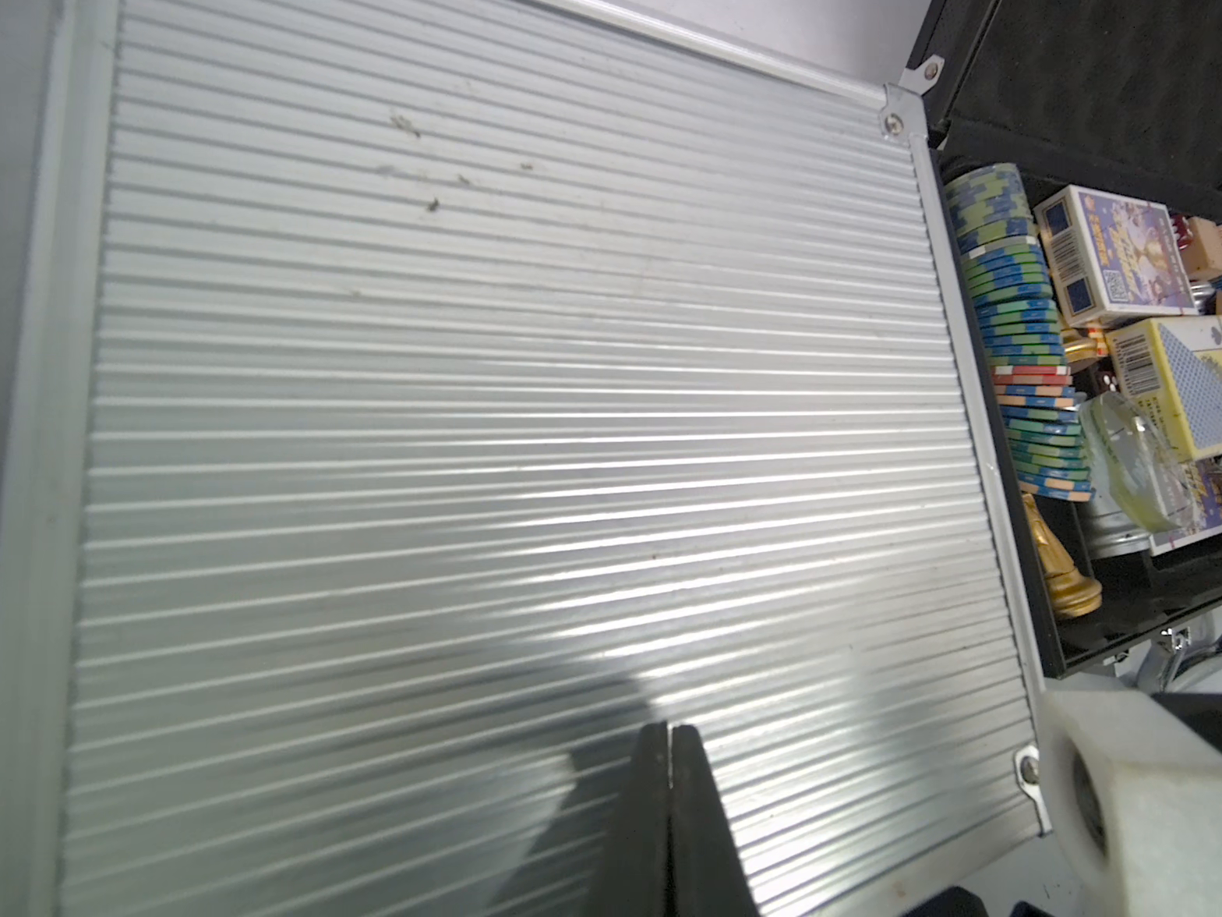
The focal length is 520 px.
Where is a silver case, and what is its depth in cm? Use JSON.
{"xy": [490, 386], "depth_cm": 10.2}
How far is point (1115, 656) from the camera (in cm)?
19.0
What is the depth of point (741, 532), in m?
0.12
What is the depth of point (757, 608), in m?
0.12
